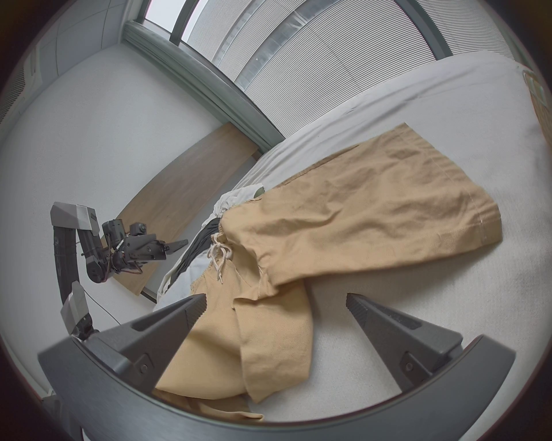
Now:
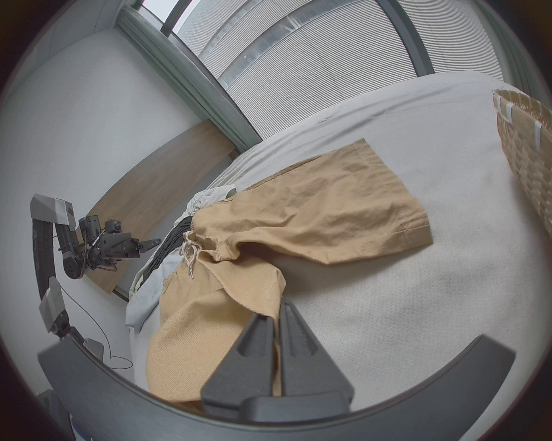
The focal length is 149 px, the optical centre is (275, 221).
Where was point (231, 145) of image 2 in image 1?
[254, 146]
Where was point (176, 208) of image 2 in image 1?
[203, 210]
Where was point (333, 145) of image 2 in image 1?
[370, 133]
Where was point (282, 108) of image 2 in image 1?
[303, 104]
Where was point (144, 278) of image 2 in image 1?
[172, 281]
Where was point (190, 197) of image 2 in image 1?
[217, 199]
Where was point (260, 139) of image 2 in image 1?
[283, 138]
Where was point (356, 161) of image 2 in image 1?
[402, 147]
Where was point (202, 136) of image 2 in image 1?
[224, 139]
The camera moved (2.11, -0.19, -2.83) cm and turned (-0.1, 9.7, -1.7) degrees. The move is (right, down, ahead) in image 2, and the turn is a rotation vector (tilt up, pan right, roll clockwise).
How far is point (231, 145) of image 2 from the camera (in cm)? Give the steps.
Same point in image 1: (254, 146)
Lens distortion: too large to triangulate
Depth: about 129.7 cm
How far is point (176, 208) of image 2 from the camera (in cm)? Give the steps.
Same point in image 1: (203, 210)
Lens distortion: too large to triangulate
Depth: about 90.3 cm
